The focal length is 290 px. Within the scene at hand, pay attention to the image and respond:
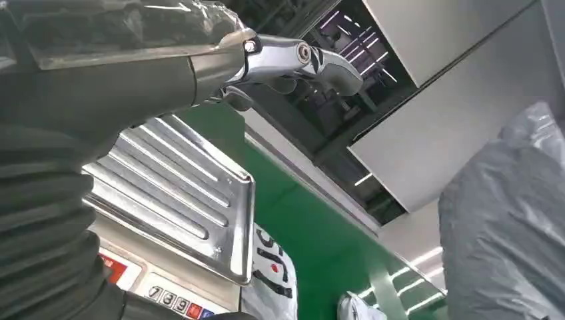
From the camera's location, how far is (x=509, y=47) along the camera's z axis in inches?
96.33

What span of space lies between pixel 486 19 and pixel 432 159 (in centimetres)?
131.6

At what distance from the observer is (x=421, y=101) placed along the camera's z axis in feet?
8.871

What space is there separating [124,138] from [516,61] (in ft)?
10.478

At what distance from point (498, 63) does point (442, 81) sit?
0.474 m

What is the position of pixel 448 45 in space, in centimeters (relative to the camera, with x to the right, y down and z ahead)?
(139.6, -101.4, 245.8)

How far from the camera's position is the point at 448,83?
2.614 metres

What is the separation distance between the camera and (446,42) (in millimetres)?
2447

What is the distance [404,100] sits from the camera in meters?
2.703

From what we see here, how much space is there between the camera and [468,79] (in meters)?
2.586

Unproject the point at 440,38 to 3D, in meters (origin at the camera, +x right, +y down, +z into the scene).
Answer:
(1.318, -1.061, 2.432)

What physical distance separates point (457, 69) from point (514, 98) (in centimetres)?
64.3

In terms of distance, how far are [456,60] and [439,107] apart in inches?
17.22

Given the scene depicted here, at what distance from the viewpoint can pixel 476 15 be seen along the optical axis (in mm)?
2344

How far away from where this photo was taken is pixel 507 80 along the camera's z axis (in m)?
2.570

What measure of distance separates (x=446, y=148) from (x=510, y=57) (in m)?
0.950

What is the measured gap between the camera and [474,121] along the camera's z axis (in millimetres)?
2758

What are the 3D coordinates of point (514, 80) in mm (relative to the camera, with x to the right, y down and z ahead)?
(2062, -740, 2567)
